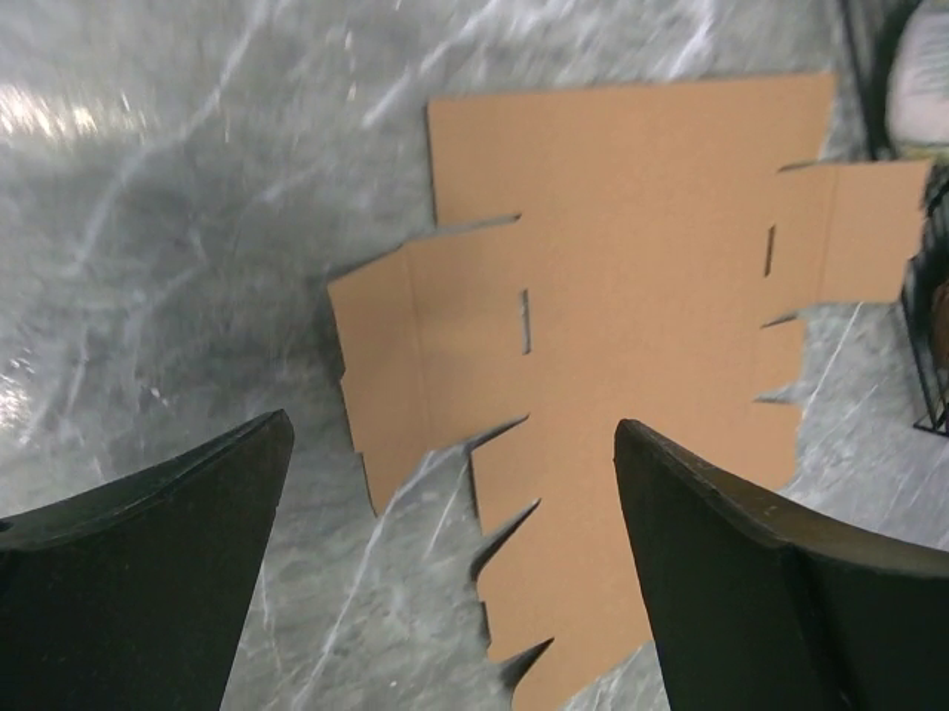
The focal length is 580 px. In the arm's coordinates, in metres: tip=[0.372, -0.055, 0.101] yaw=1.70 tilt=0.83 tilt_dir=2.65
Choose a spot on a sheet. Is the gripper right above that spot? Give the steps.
Sheet: pixel (636, 298)
Spot straight below the gripper: (337, 359)
Error right in the picture ≈ 0.156 m
Error up in the picture ≈ 0.014 m
Picture right, in the arm's axes = (cos(yaw), sin(yaw)) = (cos(1.70), sin(1.70)) = (-0.129, 0.992)
Picture up, in the arm's axes = (-sin(yaw), cos(yaw)) = (-0.992, -0.129)
Move = error right × picture right + error up × picture up = 0.156 × (-0.129, 0.992) + 0.014 × (-0.992, -0.129) = (-0.034, 0.153) m
Goal = tip + move = (0.372, -0.055) + (-0.034, 0.153) = (0.338, 0.098) m
Distance to move = √((-0.034)² + 0.153²) = 0.157 m
Lined up (within 0.02 m)? 0.157 ≥ 0.02, so no
